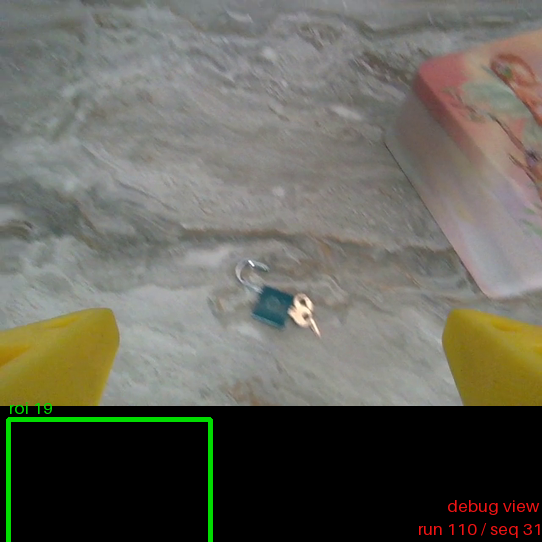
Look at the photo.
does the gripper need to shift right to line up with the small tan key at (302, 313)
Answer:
yes
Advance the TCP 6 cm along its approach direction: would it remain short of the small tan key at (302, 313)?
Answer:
yes
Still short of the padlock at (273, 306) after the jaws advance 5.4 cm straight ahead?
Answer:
yes
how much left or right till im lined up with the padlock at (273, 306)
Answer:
0.4 cm left
